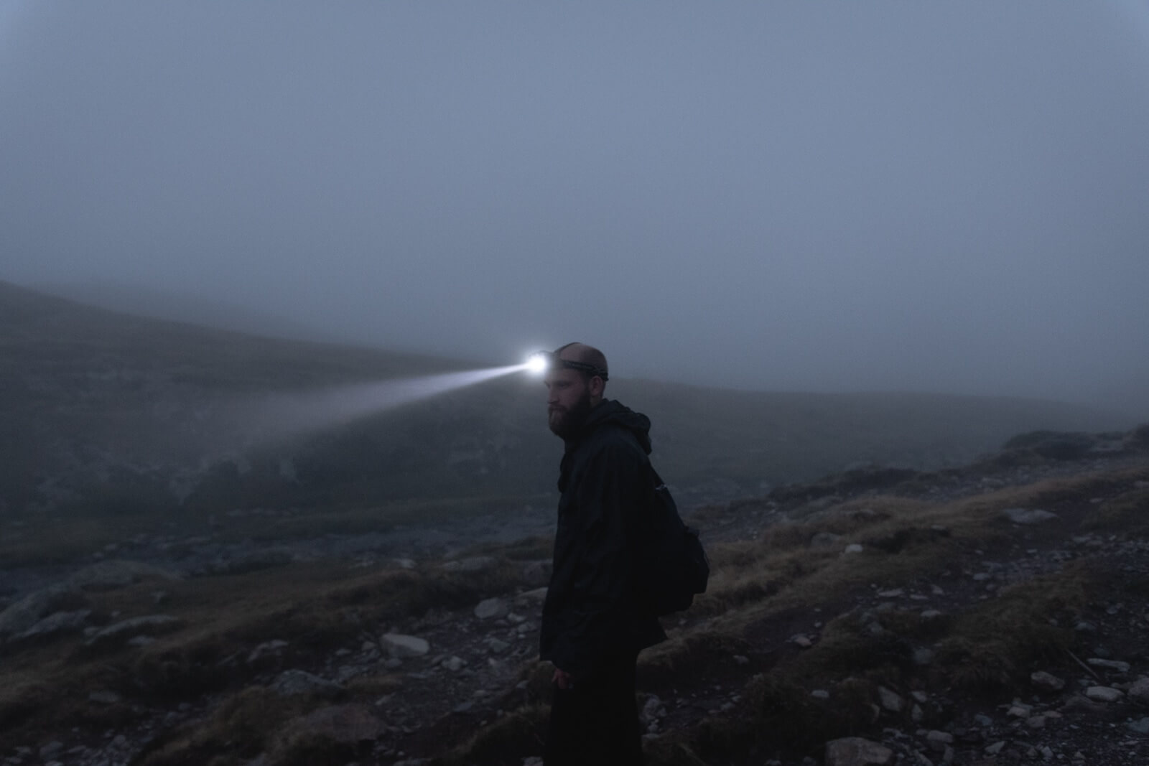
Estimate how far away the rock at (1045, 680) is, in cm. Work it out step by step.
Edges: (1030, 676), (1064, 686)
Real size ≈ 39.0 cm
Size in the image = √((1064 − 1030)² + (686 − 676)²) = 35 px
Focal length ≈ 660 px
Distance = focal length × real size ÷ size in the image = 660 × 39.0 ÷ 35 = 735.4 cm
